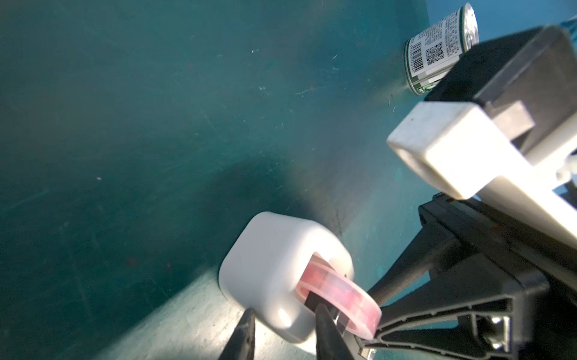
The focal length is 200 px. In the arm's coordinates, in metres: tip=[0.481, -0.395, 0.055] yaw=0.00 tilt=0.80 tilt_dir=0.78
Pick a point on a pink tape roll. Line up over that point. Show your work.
Pink tape roll: at (340, 296)
Going straight down, the gripper lands at: (286, 298)
Error right in the picture ≈ 0.020 m
Error up in the picture ≈ 0.002 m
Picture right, in the arm's axes = (cos(yaw), sin(yaw)) = (cos(0.00), sin(0.00)) = (1.000, 0.000)
Picture up, in the arm's axes = (-sin(yaw), cos(yaw)) = (0.000, 1.000)
Move = error right × picture right + error up × picture up = 0.020 × (1.000, 0.000) + 0.002 × (0.000, 1.000) = (0.020, 0.002) m
Goal = tip + move = (0.481, -0.395) + (0.020, 0.002) = (0.501, -0.393) m
Distance to move = √(0.020² + 0.002²) = 0.02010 m
Lined up to begin with (within 0.02 m)? 0.02010 ≥ 0.02, so no
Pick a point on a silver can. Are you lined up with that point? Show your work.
Silver can: at (440, 52)
Going straight down, the gripper lands at: (286, 298)
Error right in the picture ≈ 0.220 m
Error up in the picture ≈ 0.201 m
Picture right, in the arm's axes = (cos(yaw), sin(yaw)) = (cos(0.00), sin(0.00)) = (1.000, 0.000)
Picture up, in the arm's axes = (-sin(yaw), cos(yaw)) = (0.000, 1.000)
Move = error right × picture right + error up × picture up = 0.220 × (1.000, 0.000) + 0.201 × (0.000, 1.000) = (0.220, 0.201) m
Goal = tip + move = (0.481, -0.395) + (0.220, 0.201) = (0.701, -0.194) m
Distance to move = √(0.220² + 0.201²) = 0.298 m
Lined up (within 0.02 m)? 0.298 ≥ 0.02, so no
